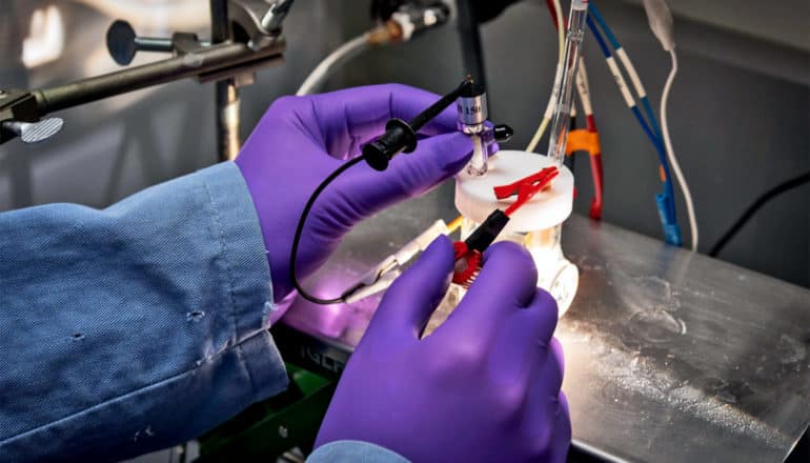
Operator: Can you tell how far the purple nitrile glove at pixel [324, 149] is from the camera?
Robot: 70.7 cm.
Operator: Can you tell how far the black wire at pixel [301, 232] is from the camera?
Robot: 66.4 cm.
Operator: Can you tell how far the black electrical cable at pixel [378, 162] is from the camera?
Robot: 61.7 cm.
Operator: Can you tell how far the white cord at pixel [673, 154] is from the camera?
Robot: 88.2 cm.
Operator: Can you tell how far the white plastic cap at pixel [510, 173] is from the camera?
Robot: 67.7 cm.
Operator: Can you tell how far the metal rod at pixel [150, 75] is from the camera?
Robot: 72.7 cm.
